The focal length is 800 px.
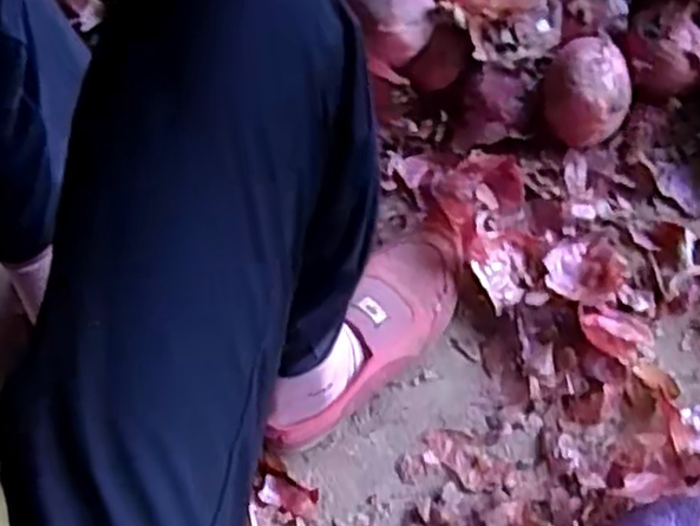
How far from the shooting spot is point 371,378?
2.287 feet

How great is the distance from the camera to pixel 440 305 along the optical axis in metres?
0.72

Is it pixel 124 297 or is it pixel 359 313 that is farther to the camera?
pixel 359 313

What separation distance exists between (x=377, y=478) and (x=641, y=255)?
1.039 feet

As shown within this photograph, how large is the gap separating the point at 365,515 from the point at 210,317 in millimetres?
411

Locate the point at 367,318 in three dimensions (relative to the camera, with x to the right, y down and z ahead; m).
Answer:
(0.015, 0.048, 0.684)

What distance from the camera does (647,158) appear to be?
754mm

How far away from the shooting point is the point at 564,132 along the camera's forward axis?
0.73 metres

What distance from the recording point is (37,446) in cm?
33.5

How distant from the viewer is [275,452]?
0.68 meters

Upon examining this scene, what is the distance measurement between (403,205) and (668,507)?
0.36 metres

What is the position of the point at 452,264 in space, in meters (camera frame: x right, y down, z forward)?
(0.093, 0.001, 0.724)

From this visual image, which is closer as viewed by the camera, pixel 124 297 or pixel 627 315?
pixel 124 297

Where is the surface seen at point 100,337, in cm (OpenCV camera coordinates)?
(-10.1, 3.1, 33.3)

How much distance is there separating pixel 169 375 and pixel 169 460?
0.123 ft

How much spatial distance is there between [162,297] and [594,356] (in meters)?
0.48

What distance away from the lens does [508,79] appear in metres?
0.74

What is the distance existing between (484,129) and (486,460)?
302 millimetres

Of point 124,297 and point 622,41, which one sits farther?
point 622,41

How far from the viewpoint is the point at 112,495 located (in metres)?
0.34

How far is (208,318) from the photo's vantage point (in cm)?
34.2
